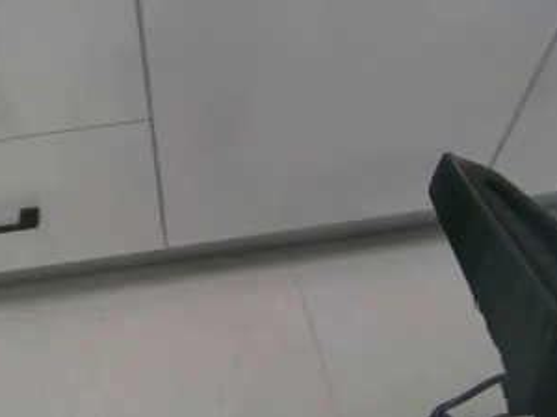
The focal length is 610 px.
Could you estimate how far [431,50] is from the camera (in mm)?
606

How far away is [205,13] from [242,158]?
0.185m

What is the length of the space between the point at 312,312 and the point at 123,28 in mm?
479

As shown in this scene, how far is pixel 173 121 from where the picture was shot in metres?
0.577

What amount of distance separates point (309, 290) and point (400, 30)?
39.4 cm

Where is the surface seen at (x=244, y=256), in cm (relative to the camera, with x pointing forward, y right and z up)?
(86.8, -5.3, -6.9)

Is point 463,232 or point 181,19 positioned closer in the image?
point 463,232

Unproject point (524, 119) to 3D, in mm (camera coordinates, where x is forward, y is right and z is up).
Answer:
(731, 266, 99)

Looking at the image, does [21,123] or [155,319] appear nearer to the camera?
[21,123]

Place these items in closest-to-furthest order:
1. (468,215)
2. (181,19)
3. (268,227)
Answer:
(468,215)
(181,19)
(268,227)

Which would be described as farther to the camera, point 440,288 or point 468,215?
point 440,288

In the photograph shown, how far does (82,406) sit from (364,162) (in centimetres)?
44.1

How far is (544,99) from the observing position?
2.344 feet

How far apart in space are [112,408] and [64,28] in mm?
459

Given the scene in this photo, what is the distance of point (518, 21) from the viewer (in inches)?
24.10

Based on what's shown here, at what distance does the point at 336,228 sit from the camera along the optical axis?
890mm

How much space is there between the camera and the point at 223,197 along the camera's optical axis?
687 millimetres

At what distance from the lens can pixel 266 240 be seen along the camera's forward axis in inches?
33.98

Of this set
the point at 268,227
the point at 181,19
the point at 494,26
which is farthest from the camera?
the point at 268,227

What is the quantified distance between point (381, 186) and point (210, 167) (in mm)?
222

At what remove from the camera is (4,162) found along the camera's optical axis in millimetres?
555

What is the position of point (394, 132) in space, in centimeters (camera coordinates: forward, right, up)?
(68.6, 11.9, 8.2)

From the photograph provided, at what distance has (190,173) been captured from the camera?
0.641 meters
